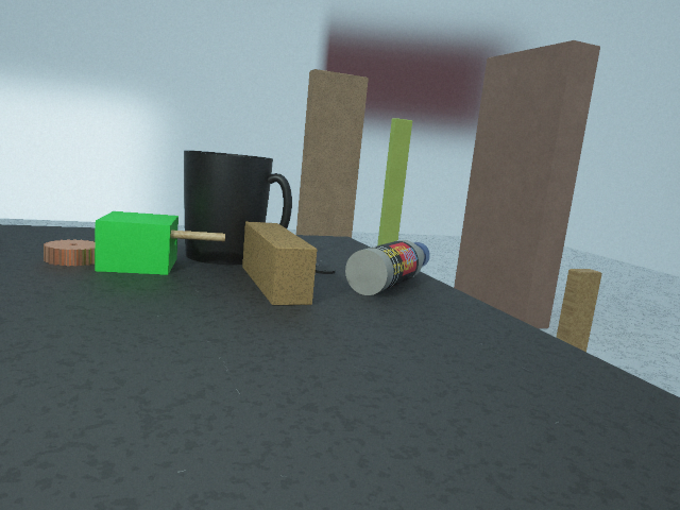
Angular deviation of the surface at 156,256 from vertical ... 0°
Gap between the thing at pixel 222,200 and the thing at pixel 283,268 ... 1 centimeter
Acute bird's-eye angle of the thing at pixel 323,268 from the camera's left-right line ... 70°
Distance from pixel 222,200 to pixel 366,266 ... 17 centimeters
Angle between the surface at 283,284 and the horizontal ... 90°
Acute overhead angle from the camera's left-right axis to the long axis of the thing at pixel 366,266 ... 61°
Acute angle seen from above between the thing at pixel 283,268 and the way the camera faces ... 22°
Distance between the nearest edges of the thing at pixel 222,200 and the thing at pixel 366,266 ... 10 centimeters
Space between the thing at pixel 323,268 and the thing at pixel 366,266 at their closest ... 4 centimeters
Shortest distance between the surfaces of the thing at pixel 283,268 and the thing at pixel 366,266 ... 5 centimeters
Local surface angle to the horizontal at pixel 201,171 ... 88°
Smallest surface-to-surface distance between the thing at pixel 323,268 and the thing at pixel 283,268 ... 4 centimeters
